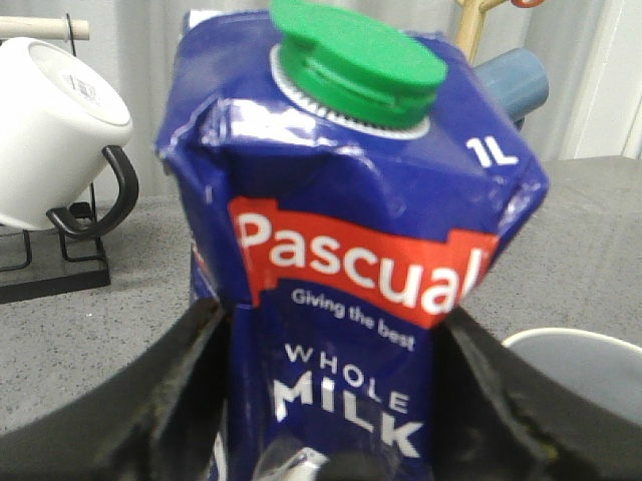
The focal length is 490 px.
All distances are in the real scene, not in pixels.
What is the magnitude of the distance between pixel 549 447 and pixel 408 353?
30 mm

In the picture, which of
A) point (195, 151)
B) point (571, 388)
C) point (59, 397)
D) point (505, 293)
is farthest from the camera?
point (505, 293)

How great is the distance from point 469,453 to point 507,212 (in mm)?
42

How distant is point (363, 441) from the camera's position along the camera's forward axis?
103mm

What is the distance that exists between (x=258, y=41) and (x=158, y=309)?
0.288m

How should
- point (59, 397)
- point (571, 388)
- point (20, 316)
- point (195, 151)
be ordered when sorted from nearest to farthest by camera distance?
point (195, 151), point (571, 388), point (59, 397), point (20, 316)

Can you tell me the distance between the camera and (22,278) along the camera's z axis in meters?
0.343

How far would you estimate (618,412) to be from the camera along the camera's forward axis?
0.630ft

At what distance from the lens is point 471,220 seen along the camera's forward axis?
3.17 inches

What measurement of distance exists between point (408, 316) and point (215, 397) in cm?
4.2

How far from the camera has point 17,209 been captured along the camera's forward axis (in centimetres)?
29.7

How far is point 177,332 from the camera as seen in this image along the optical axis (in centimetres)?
9.3

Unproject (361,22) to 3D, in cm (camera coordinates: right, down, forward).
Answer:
(0.7, -3.6, 9.2)

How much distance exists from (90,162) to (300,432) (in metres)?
0.257

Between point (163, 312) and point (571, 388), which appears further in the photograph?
point (163, 312)

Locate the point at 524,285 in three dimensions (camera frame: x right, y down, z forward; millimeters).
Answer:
(174, 58, 425)

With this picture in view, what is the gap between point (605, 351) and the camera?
0.191 metres

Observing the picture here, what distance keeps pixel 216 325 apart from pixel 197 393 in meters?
0.013

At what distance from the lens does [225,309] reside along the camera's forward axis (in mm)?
97

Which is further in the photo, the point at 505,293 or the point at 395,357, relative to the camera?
the point at 505,293

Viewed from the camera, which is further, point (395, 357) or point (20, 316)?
point (20, 316)

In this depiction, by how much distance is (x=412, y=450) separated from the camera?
10.3 centimetres

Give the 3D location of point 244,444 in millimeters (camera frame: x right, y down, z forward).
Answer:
(-16, 47, 104)
